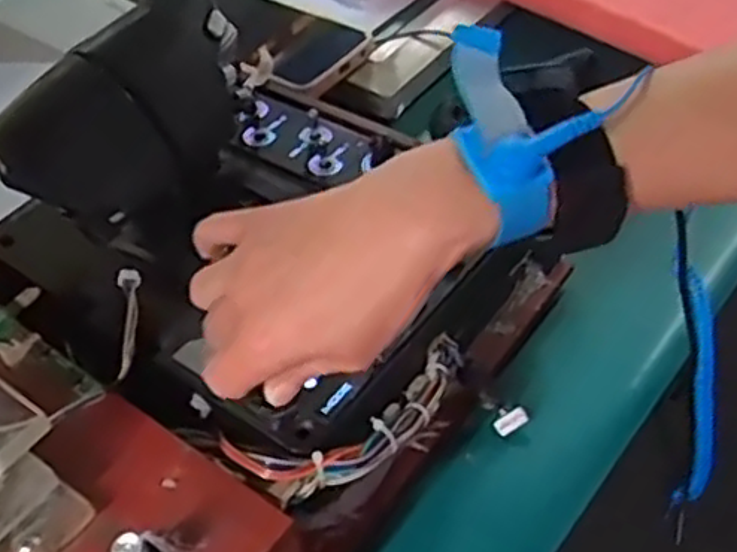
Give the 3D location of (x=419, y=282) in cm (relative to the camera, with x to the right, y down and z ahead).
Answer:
(1.8, 0.2, 31.3)

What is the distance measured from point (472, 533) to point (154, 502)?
0.152 metres

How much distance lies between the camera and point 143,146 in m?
0.422

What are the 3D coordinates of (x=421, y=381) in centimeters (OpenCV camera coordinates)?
(2.4, 4.8, 40.6)

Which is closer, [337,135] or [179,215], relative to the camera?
[179,215]

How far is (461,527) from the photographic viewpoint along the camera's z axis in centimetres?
41.5

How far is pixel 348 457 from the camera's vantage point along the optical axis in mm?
360

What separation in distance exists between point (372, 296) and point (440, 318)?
0.104 meters

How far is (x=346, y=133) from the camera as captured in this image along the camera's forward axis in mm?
499

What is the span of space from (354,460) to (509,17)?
0.434 metres

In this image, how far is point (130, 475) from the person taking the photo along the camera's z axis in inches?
13.73

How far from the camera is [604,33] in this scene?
63.3 cm

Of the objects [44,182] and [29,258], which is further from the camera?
[29,258]

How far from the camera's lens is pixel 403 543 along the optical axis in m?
0.409

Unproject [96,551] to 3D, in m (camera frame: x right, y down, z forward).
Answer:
(-0.102, 0.103, 0.329)

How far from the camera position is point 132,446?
357mm

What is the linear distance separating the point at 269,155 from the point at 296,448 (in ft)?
0.630

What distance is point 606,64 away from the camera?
2.119 ft

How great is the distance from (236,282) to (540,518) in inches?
7.48

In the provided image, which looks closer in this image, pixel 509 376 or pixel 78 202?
pixel 78 202

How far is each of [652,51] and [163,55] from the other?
357mm

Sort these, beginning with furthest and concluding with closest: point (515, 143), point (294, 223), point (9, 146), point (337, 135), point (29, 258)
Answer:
point (337, 135), point (29, 258), point (9, 146), point (294, 223), point (515, 143)

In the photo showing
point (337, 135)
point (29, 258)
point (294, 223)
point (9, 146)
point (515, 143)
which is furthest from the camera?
point (337, 135)
